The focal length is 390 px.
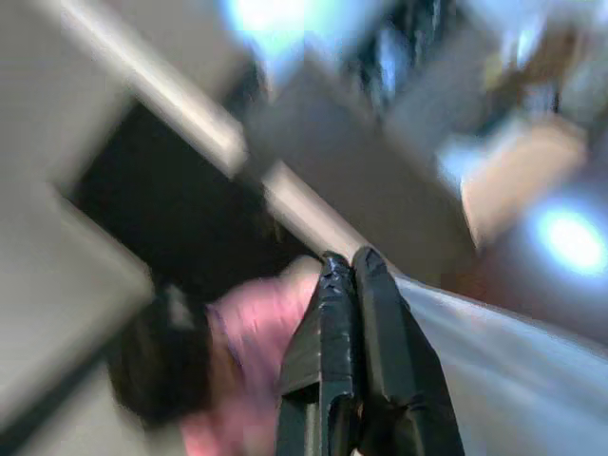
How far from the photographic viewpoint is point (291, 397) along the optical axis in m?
0.068

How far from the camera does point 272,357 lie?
0.849 meters

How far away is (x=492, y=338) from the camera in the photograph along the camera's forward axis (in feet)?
0.323

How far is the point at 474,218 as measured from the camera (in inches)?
31.91

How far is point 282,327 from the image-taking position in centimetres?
83.2

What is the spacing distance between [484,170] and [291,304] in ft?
1.616

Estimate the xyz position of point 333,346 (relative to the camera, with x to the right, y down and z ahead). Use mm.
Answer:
(5, 21, 70)

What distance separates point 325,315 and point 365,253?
0.105 ft

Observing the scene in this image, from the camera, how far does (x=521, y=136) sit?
2.448ft

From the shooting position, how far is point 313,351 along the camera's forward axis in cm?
7.0

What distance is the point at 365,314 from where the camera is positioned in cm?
7.5

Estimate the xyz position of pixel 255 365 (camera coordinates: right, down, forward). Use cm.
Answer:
(-11.8, 30.3, 84.9)

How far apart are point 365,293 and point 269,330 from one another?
78.3cm

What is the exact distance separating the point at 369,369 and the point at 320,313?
0.049 feet

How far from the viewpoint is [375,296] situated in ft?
0.258

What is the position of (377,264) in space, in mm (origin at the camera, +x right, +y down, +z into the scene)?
(17, 9, 96)
